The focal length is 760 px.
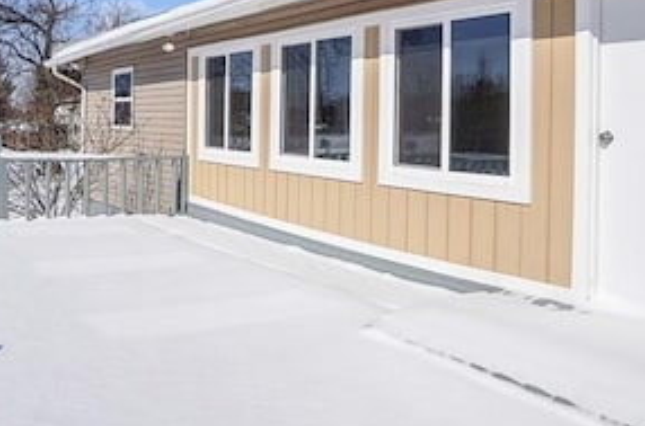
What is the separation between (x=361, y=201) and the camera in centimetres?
566

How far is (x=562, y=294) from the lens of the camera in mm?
4174

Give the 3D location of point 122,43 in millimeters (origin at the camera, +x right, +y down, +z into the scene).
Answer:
(-2604, -2214, 9587)

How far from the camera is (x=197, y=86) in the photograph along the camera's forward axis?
8215 millimetres

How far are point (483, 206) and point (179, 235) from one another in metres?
3.18

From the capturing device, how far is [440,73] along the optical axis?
4.81m

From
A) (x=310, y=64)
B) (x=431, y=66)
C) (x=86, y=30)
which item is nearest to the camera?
(x=431, y=66)

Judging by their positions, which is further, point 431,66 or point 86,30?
point 86,30

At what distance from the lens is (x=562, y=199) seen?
413 centimetres

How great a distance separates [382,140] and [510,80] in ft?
4.15

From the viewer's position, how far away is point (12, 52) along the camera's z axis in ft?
77.7

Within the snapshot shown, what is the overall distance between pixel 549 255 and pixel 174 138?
5563mm

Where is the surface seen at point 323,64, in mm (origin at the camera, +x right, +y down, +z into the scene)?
(7, -1216, 6021)

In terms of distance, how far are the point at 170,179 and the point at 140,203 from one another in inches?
16.8

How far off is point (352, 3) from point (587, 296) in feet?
9.13

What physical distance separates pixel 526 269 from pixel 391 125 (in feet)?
4.81

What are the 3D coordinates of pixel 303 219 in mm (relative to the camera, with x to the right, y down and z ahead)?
(-165, 36, 6398)

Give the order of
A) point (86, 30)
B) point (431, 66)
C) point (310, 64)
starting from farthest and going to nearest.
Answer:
point (86, 30) > point (310, 64) > point (431, 66)

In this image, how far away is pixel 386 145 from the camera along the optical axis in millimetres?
5349

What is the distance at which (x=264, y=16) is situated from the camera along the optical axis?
22.2 ft

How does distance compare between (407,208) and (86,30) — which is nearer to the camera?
(407,208)

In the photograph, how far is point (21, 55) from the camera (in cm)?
2353
